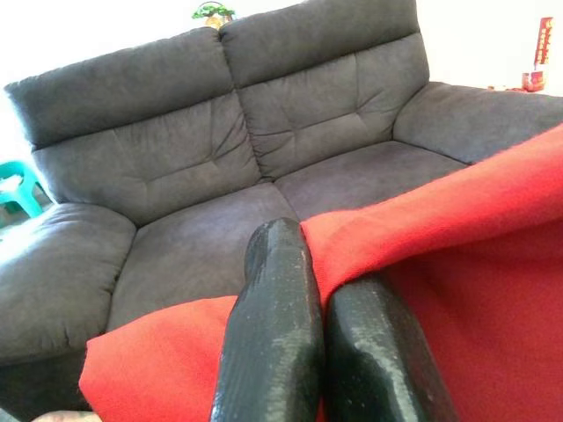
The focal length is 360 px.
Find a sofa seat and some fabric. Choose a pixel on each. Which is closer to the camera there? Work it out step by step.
Sofa seat: pixel (370, 175), depth ≈ 92.4 cm
Fabric: pixel (464, 223), depth ≈ 6.6 cm
Depths: 6.6 < 92.4
Answer: fabric
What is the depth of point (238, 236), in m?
0.837
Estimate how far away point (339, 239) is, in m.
0.069
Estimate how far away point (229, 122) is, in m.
1.096
